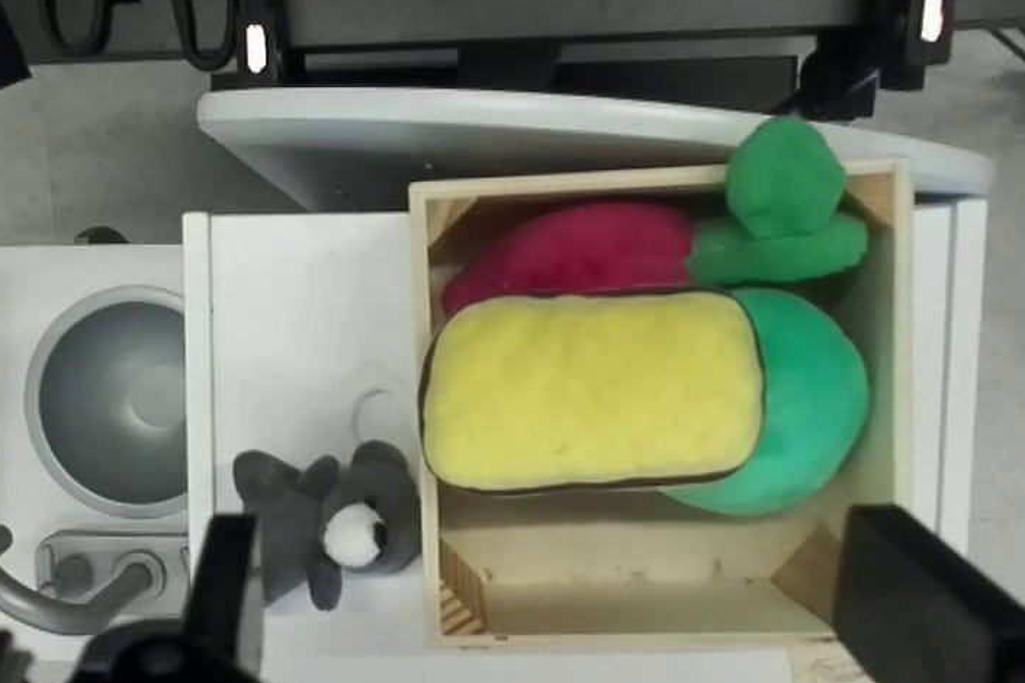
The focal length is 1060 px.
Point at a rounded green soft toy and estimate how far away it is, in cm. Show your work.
Location: (813, 401)
Edge pixels: (743, 515), (817, 308)
Size in pixels = √((817 - 743)² + (515 - 308)²) = 220 px
Physical size ≈ 5.9 cm
Depth = focal length · physical size / size in pixels = 1060 · 5.9 / 220 = 28.4 cm
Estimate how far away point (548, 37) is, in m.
0.457
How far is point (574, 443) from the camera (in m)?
0.251
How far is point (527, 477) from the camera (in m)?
0.259
